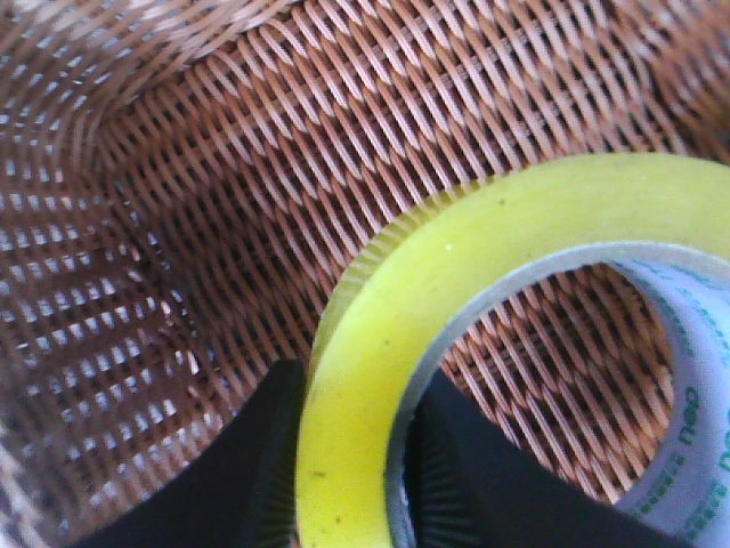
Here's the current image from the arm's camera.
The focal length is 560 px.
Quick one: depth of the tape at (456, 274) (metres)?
0.09 meters
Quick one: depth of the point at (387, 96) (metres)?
0.19 meters
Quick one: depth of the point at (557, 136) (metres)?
0.18 meters
